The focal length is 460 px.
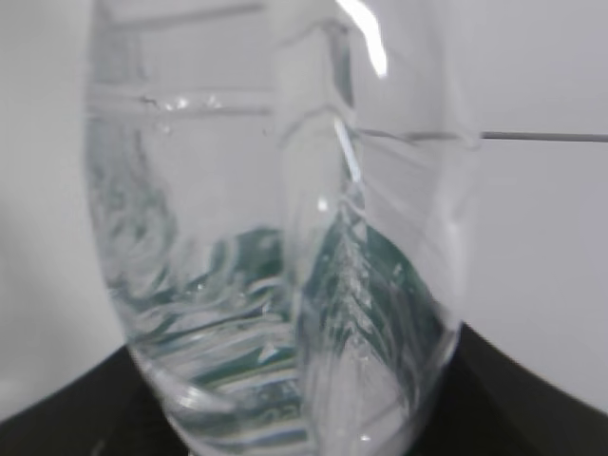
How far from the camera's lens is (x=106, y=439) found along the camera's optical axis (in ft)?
0.198

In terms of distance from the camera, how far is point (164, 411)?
3.25 inches

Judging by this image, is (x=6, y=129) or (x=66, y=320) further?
(x=66, y=320)

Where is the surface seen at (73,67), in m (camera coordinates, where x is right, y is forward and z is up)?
(-0.127, 0.257, 0.078)

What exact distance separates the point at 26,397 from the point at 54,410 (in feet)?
0.638

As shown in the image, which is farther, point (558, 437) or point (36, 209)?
point (36, 209)

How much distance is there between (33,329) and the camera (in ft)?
0.750

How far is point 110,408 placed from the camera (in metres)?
0.068

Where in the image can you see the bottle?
(276, 256)

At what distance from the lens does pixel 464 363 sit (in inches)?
3.15

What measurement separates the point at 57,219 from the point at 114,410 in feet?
0.677

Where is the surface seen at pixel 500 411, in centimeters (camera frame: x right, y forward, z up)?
(2.7, 6.6, -2.8)

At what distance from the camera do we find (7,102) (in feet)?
0.693

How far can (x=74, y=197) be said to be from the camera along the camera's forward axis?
0.258m

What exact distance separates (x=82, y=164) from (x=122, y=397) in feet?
0.738

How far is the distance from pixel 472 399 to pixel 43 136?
0.236 metres

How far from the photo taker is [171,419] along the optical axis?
8.5 cm

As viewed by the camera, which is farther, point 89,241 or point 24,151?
point 89,241
